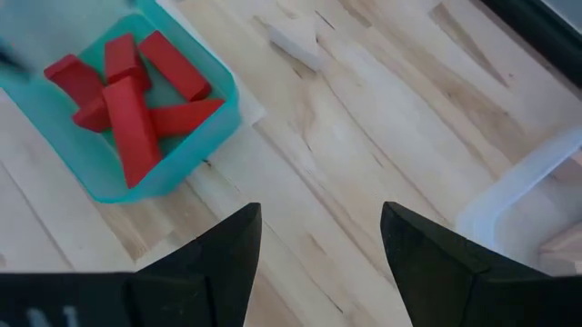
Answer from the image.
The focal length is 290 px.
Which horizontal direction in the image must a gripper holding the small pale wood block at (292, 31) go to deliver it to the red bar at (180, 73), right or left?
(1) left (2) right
1
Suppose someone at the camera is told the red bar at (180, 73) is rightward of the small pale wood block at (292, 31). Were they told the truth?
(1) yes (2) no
2
